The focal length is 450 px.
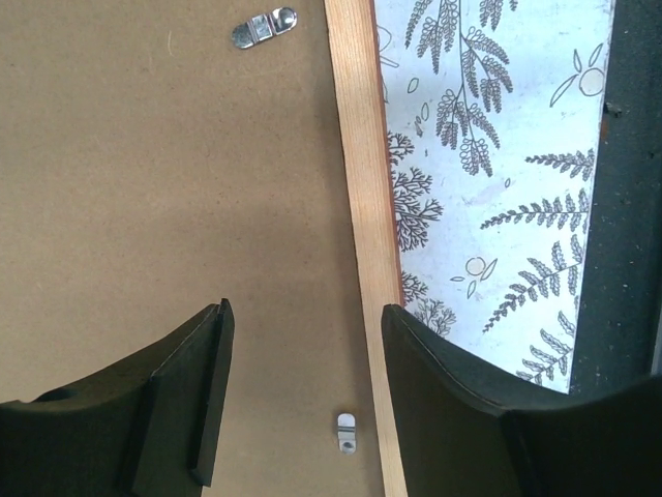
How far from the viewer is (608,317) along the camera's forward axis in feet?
0.612

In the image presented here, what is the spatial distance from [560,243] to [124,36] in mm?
181

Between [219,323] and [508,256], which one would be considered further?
[508,256]

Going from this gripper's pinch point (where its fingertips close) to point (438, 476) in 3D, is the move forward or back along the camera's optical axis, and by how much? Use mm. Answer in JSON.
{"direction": "back", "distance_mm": 64}

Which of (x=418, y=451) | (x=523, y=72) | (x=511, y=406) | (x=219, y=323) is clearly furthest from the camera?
(x=523, y=72)

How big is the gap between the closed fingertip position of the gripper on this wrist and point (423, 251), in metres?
0.056

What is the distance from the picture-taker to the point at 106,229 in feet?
0.627

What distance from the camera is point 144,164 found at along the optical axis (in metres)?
0.179

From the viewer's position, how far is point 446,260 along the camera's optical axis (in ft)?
0.578

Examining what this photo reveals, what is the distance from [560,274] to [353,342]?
83 mm

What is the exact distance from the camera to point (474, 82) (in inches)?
6.16

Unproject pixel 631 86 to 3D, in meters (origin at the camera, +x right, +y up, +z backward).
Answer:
(0.104, 0.056, -0.158)

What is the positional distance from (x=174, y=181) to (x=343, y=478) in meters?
0.154

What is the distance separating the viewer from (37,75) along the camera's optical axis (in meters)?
0.177

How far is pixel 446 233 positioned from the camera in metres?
0.173

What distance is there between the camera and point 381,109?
0.149 metres

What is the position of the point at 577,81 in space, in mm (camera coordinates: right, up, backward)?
(82, 56, -150)

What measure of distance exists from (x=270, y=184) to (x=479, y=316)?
0.321 ft

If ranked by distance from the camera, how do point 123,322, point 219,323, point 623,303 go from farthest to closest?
point 123,322, point 623,303, point 219,323

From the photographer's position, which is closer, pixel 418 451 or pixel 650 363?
pixel 418 451

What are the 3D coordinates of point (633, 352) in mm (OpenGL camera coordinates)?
(125, -43, -187)

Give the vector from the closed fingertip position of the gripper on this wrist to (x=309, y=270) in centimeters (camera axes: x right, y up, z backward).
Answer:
(-0.1, 1.1, -3.0)

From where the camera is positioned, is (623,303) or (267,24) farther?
(623,303)

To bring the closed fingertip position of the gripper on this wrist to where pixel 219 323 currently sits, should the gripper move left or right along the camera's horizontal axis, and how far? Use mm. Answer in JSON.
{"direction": "left", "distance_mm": 24}

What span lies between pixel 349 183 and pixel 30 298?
0.170 meters

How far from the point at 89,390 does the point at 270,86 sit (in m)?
0.123

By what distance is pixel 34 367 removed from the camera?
22.5 centimetres
